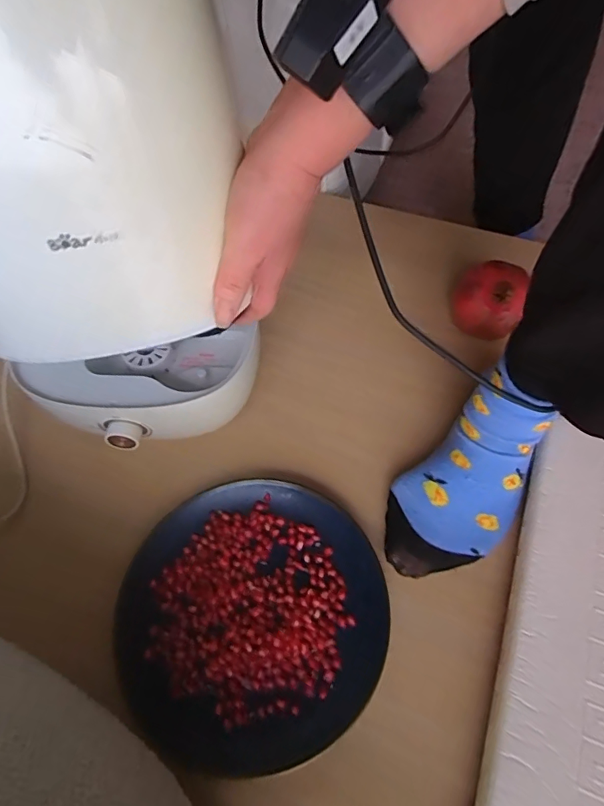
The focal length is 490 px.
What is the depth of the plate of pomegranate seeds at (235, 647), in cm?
38.8
